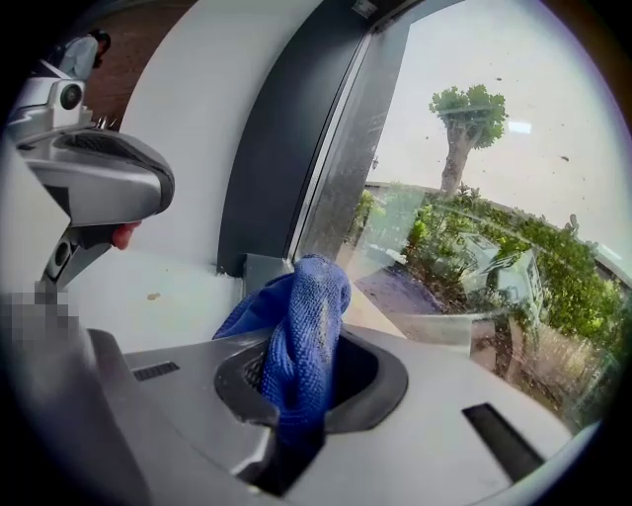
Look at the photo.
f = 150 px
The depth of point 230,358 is 5.3 centimeters.
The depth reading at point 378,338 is 7.4 centimeters.
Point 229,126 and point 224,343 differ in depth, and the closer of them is point 224,343.
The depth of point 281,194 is 22.2 centimeters.
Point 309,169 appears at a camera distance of 22.2 centimeters.
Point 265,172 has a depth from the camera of 19.8 centimeters.
